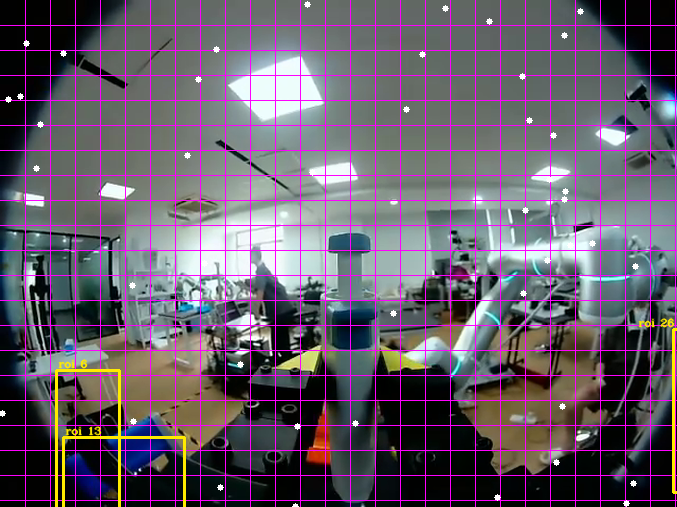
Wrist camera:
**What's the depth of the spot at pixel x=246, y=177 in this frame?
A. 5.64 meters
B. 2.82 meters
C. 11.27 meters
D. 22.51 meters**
B

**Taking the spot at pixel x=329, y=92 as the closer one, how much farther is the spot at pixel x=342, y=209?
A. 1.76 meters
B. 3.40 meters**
B

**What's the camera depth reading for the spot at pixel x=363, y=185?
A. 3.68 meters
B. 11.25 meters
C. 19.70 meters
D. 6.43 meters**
A

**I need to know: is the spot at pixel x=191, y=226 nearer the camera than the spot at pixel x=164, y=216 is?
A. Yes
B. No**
B

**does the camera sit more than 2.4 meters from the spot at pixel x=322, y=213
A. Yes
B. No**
A

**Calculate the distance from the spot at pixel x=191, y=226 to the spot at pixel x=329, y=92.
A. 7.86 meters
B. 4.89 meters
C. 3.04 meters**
B

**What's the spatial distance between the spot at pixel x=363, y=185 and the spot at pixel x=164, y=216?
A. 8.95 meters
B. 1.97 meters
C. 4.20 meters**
C

